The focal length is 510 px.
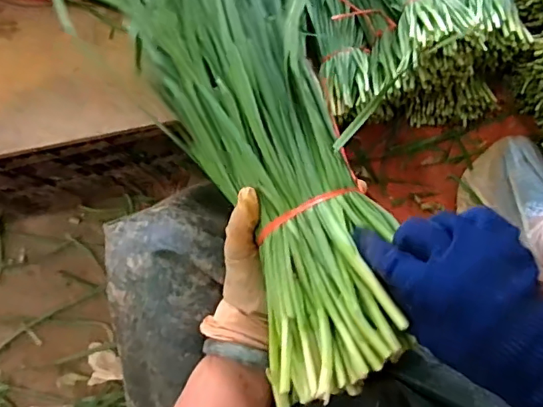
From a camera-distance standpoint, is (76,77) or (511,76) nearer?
(76,77)

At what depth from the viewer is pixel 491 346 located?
262 mm

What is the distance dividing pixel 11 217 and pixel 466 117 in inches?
31.02

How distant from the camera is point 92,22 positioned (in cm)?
65.0

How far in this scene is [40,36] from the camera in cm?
67.0

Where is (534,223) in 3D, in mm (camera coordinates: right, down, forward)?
(384, 29, 694)

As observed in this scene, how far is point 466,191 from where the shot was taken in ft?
2.48

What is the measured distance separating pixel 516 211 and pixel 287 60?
0.49m

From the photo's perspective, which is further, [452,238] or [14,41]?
[14,41]

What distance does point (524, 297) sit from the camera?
10.40 inches

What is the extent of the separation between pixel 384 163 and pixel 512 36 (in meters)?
0.29

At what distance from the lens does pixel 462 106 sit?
0.77 m

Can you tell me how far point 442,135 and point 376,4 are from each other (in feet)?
0.81

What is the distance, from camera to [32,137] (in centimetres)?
63.8

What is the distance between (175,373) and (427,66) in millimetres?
505

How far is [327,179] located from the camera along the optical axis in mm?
363

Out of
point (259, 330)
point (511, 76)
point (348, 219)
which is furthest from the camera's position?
point (511, 76)

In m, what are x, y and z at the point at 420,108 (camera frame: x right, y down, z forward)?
(0.248, -0.159, 0.808)

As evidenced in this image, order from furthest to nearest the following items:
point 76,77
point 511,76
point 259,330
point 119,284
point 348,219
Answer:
point 511,76 → point 76,77 → point 119,284 → point 259,330 → point 348,219

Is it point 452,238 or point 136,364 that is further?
point 136,364

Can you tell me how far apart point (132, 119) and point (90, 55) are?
10.1 centimetres

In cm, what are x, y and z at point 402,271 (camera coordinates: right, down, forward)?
(7.7, 3.9, 29.1)

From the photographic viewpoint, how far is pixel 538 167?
2.402 feet
